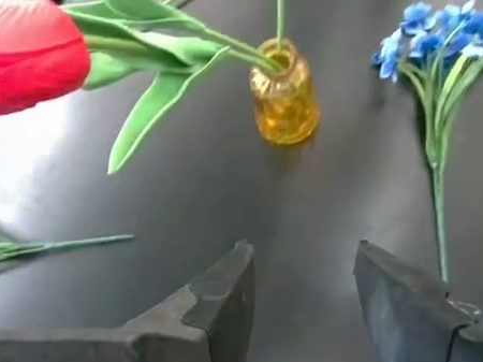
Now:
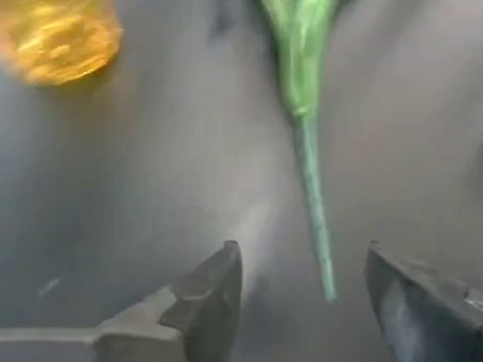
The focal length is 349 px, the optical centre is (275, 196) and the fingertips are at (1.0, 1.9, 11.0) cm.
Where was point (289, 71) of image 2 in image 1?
[429, 136]
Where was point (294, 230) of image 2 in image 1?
[423, 243]
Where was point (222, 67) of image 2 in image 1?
[380, 131]
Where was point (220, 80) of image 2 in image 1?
[378, 140]
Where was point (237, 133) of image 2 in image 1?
[388, 176]
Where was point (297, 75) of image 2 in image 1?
[434, 140]
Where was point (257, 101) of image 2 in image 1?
[403, 155]
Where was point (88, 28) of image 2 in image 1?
[298, 114]
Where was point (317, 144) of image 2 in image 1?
[442, 190]
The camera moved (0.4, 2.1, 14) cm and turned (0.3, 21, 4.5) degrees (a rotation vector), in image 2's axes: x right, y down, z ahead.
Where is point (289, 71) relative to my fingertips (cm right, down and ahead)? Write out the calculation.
In image 1: (429, 136)
Lens distortion: small
With the camera's turn undone = (429, 136) rotated by (-0.3, -21, -4.5) degrees = (288, 137)
Parallax in y = 137 − 71 = 66 px
Pixels from centre = 137 − 196 = -59 px
Depth = (focal length × move down − pixels from centre × move ahead) / parallax = (349 × 2.1 − (-59) × 14) / 66 = (732.9 − (-826)) / 66 = 1558.9 / 66 = 23.6 cm
Right of the camera = (x − centre x) × depth / focal length = (289 − 275) × 23.6 / 349 = 0.9 cm
Down from the camera = (y − centre y) × depth / focal length = (71 − 196) × 23.6 / 349 = -8.5 cm
Offset = (right, down, depth) − fingertips = (0.9, -8.5, 23.6) − (1.0, 1.9, 11.0) = (-0.1, -10.4, 12.6) cm
Between the fingers? no
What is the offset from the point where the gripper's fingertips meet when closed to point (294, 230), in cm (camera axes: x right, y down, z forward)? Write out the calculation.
In image 1: (423, 243)
Lens distortion: small
With the camera's turn undone = (423, 243) rotated by (-0.3, -21, -4.5) degrees = (290, 235)
Parallax in y = 235 − 230 = 5 px, too small to triangulate
Estimated depth ≈ 22.9 cm
Right of the camera = (x − centre x) × depth / focal length = (294 − 275) × 22.9 / 349 = 1.2 cm
Down from the camera = (y − centre y) × depth / focal length = (230 − 196) × 22.9 / 349 = 2.2 cm
Offset = (right, down, depth) − fingertips = (1.2, 2.2, 22.9) − (1.0, 1.9, 11.0) = (0.2, 0.3, 11.9) cm
Between the fingers? no
